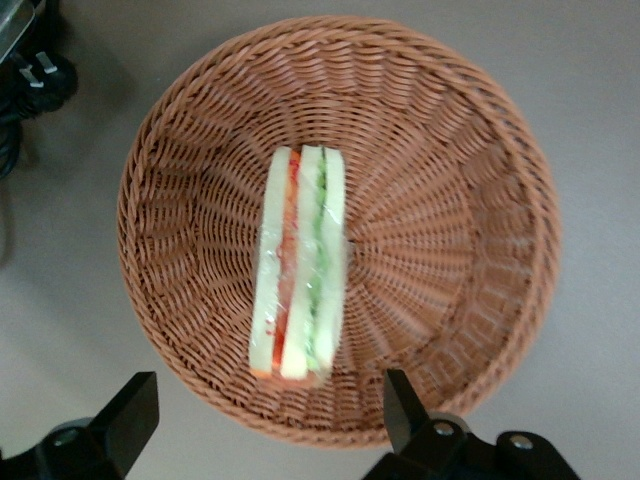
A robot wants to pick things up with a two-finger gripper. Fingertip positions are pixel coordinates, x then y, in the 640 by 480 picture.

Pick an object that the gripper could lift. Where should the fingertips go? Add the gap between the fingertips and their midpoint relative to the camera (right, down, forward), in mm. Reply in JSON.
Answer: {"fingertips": [[235, 312], [361, 302]], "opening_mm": 73, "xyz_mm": [-15, 35, 220]}

